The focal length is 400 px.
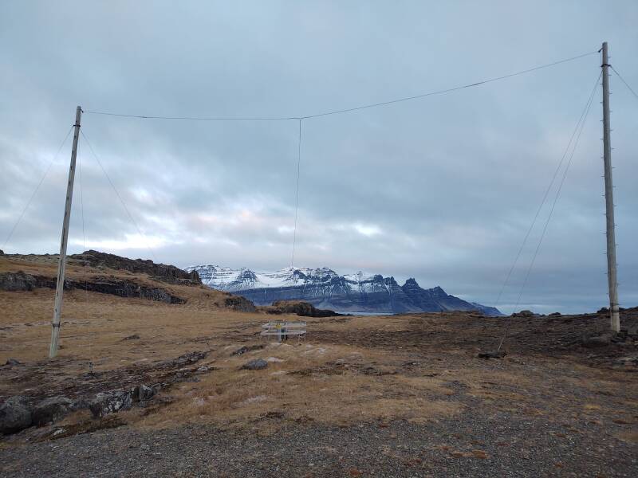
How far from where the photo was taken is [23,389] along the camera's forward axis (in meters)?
15.3

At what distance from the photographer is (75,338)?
102 ft

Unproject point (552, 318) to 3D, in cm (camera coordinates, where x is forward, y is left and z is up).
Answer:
(3091, -1783, -606)

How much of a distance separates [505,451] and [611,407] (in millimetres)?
5040

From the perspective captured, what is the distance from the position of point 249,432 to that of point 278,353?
1023 cm

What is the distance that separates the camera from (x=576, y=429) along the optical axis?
28.1ft

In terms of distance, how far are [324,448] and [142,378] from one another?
1133 centimetres

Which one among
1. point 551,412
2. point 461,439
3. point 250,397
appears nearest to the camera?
point 461,439

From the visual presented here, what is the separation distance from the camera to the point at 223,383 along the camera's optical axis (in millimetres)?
13875

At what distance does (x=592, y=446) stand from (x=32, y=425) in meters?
13.3

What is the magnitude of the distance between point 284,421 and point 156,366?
11.9m

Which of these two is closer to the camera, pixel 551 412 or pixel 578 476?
pixel 578 476

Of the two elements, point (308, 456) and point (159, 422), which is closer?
point (308, 456)

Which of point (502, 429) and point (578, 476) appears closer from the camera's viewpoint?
point (578, 476)

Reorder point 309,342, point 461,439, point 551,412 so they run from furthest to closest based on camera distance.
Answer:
point 309,342 > point 551,412 > point 461,439

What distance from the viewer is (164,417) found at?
34.3 ft

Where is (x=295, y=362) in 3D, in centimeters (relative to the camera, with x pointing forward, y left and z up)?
(1706, 99, -523)

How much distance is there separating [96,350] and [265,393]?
17409mm

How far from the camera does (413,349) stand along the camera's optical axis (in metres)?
22.8

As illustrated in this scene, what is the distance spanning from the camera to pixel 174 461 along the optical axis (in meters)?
7.47

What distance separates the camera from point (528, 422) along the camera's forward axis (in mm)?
9094

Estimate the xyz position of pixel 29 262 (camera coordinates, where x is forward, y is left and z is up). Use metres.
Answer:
(77.12, 55.28, -4.49)

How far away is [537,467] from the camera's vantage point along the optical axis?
676cm
